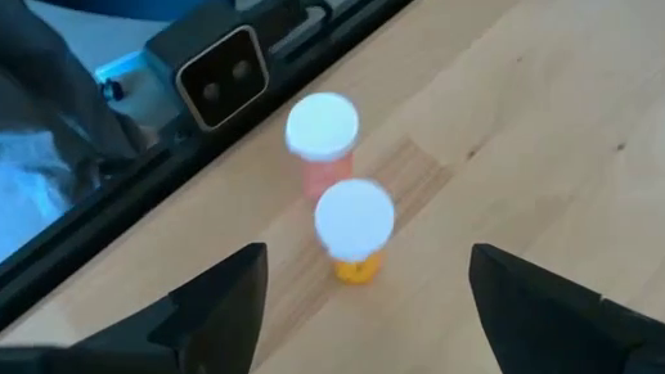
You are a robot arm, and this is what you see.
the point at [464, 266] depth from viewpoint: 0.191 metres
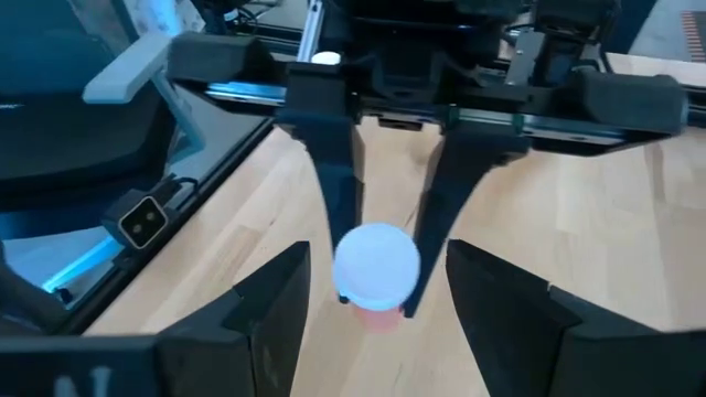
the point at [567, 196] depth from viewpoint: 0.404 metres
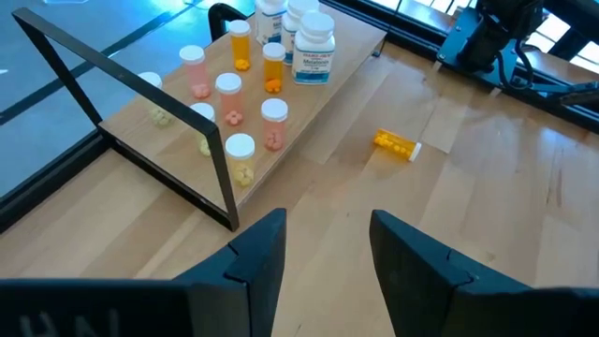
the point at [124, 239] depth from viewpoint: 0.330 metres
